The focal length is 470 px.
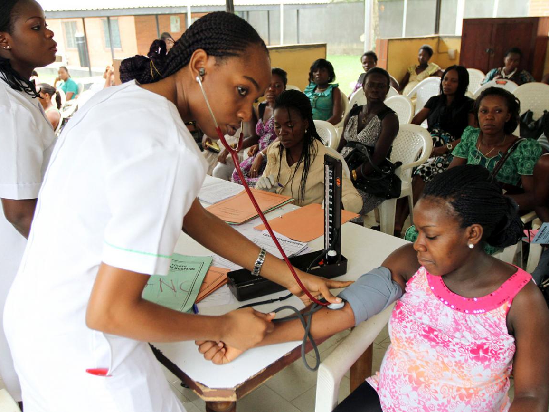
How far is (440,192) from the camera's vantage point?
3.69 feet

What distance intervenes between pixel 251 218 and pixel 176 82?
40.0 inches

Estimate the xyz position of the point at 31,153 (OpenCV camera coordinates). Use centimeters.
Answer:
(-66, -14, 127)

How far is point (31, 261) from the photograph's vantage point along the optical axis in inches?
31.4

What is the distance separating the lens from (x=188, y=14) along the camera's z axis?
7.06m

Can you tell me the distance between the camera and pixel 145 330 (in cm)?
73

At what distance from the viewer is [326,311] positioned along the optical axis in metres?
1.19

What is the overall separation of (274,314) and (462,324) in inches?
18.2

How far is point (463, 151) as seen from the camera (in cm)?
274

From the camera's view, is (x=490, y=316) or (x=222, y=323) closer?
(x=222, y=323)

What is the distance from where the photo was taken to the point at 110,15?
8.14m

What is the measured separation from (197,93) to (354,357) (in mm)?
795

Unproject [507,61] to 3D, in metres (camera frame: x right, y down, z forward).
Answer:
(2.69, -1.67, 5.42)

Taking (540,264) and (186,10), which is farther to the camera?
(186,10)

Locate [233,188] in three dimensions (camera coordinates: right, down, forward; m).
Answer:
(-0.19, -0.08, 2.24)

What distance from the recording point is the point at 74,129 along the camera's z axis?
2.49 feet

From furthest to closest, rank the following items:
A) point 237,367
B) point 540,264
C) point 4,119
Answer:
point 540,264 > point 4,119 > point 237,367

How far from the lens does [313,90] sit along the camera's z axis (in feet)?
15.7

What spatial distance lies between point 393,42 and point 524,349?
7508mm

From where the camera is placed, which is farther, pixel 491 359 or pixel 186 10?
pixel 186 10

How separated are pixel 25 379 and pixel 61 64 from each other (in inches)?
324

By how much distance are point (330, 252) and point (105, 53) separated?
31.0 ft

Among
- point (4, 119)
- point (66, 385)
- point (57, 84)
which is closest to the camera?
point (66, 385)
